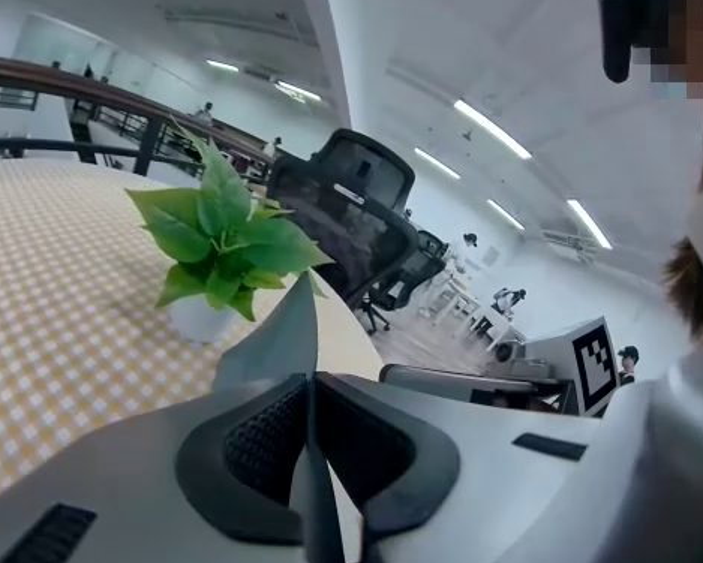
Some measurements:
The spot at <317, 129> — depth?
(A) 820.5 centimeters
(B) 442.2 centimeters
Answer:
B
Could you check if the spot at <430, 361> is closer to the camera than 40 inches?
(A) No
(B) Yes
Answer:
A
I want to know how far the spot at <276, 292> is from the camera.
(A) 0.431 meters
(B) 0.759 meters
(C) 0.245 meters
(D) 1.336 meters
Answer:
A
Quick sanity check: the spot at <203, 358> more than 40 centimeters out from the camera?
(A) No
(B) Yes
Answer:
A
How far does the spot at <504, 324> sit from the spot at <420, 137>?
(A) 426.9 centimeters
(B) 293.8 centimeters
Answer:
A
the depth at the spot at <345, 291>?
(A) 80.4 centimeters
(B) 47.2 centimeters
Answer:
A
